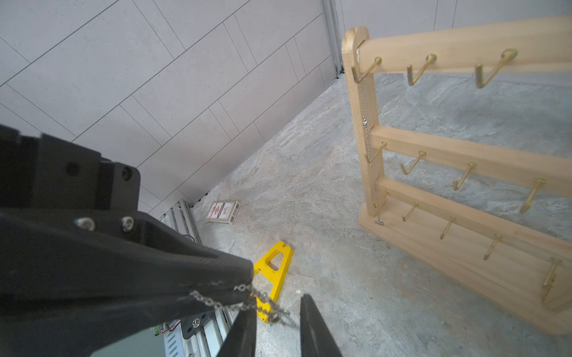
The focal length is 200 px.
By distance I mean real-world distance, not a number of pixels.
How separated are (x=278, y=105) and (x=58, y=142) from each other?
0.70 m

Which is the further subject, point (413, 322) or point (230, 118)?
point (230, 118)

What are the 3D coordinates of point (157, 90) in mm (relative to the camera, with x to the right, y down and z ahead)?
(-323, -249, 543)

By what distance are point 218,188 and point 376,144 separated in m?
0.52

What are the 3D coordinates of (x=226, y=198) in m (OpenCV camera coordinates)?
(-0.152, 0.027, 0.605)

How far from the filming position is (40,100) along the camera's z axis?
0.44 meters

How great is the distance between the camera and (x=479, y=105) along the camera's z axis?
1.344ft

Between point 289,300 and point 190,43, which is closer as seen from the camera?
point 289,300

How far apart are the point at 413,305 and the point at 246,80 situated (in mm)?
665

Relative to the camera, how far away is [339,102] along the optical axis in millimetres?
631

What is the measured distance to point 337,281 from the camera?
342mm

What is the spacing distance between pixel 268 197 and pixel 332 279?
0.25 metres

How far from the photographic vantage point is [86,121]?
1.631 feet

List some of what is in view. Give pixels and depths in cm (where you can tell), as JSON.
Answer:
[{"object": "small card box", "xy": [222, 211], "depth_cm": 56.1}, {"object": "thin silver necklace", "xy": [364, 102]}]

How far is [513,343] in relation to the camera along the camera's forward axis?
0.23 metres

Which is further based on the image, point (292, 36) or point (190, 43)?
point (292, 36)

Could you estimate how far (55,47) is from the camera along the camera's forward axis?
0.42 meters

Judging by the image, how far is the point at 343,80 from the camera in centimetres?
68.9
